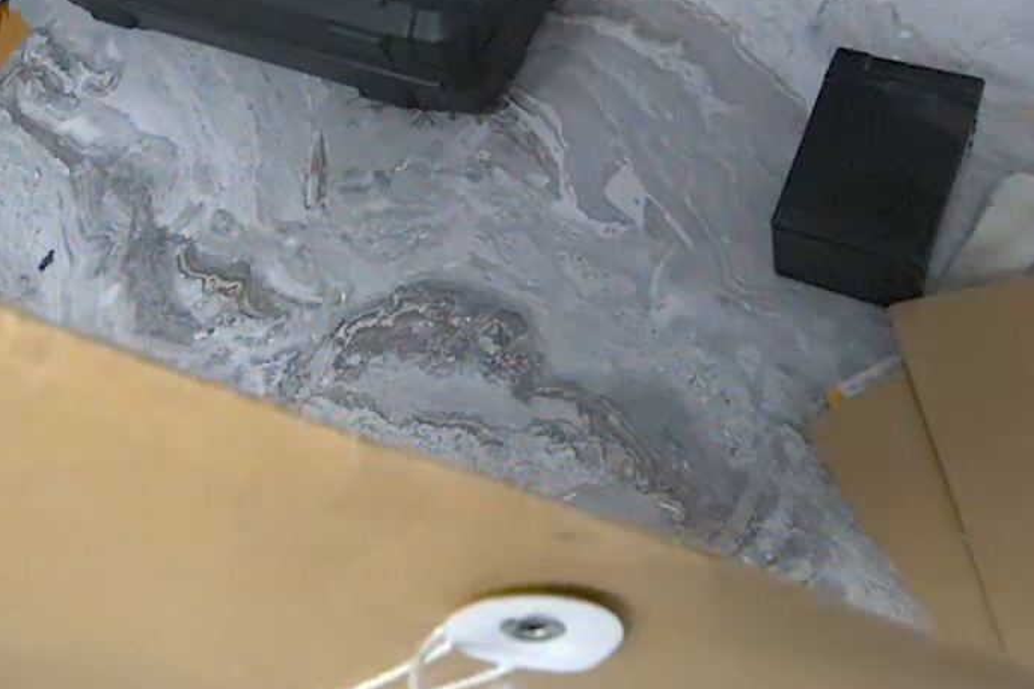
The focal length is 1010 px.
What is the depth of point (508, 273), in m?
0.54
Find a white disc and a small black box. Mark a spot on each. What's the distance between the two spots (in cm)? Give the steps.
White disc: at (556, 635), depth ≈ 14.6 cm
Small black box: at (858, 214), depth ≈ 45.9 cm
Gap across the image ≈ 16.3 cm
Depth gap = 45.9 − 14.6 = 31.3 cm
Distance = √(gap across the image² + depth gap²) = √(16.3² + 31.3²) = 35.3 cm
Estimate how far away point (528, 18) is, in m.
0.59
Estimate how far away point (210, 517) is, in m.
0.13
